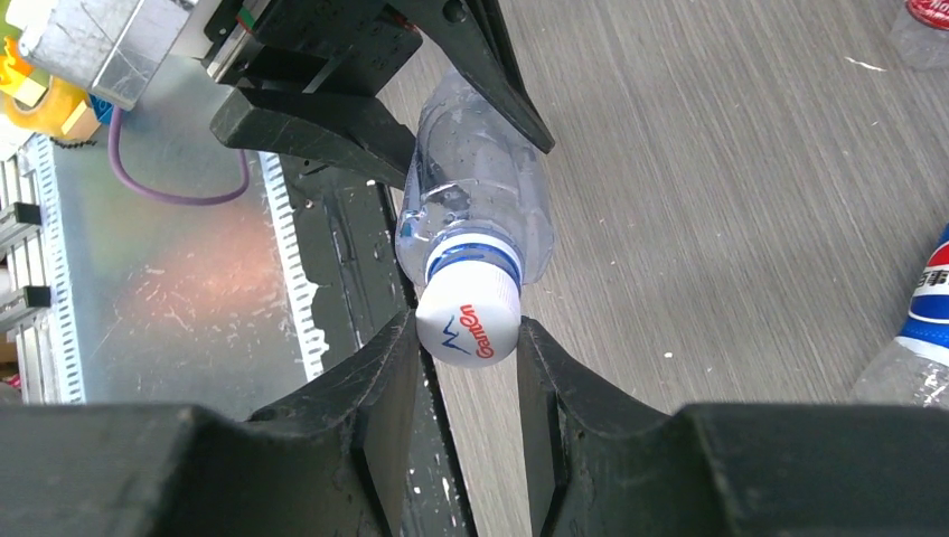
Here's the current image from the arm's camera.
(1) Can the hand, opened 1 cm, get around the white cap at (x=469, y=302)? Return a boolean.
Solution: false
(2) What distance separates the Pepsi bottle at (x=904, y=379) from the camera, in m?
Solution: Its depth is about 0.280 m.
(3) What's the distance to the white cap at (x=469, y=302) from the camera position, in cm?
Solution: Depth: 13.3 cm.
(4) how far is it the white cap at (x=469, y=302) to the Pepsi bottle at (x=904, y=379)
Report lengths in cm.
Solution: That's roughly 29.7 cm.
